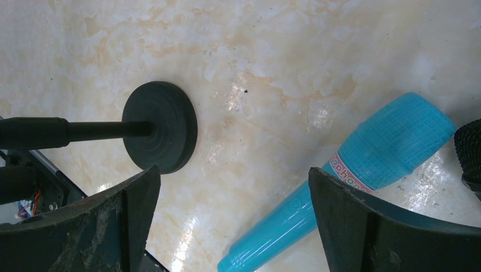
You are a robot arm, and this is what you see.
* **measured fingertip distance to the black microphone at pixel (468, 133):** 0.141 meters
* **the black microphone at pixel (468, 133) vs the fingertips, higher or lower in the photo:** higher
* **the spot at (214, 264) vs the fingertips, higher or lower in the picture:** lower
